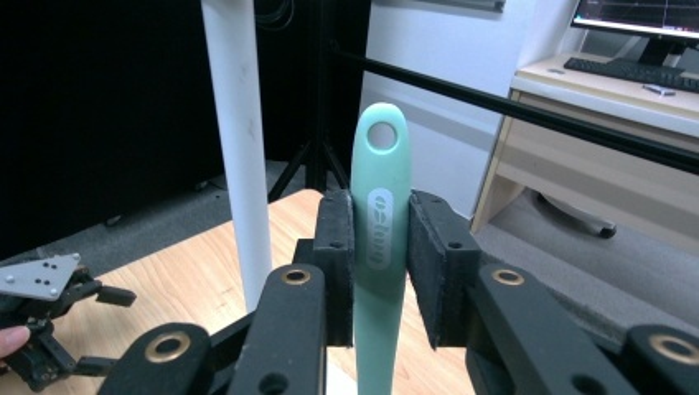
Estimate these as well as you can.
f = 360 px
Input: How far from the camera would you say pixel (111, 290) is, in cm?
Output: 44.2 cm.
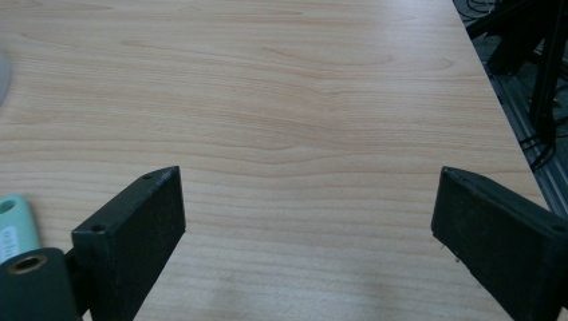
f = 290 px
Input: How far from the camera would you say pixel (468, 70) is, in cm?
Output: 20.3 cm.
